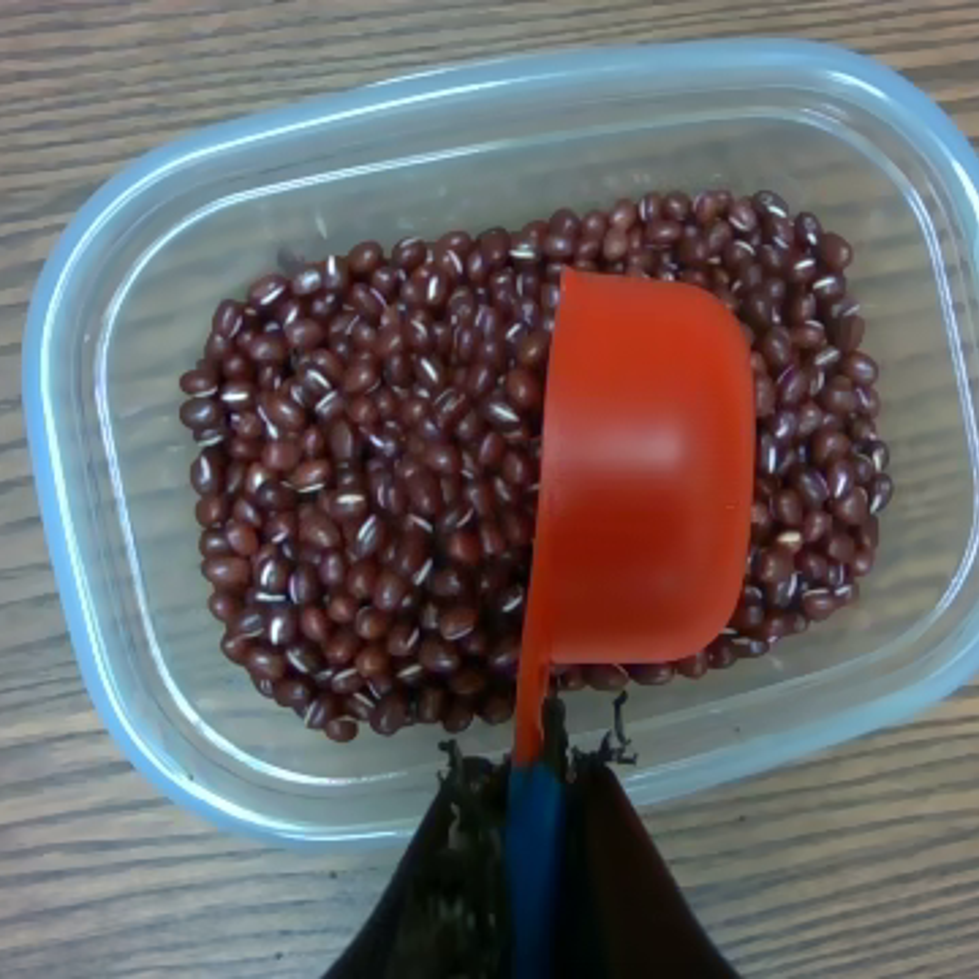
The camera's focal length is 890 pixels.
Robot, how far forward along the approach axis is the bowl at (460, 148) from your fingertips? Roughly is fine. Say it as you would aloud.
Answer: eight centimetres
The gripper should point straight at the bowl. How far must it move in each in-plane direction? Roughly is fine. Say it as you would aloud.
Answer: left by two centimetres and up by six centimetres
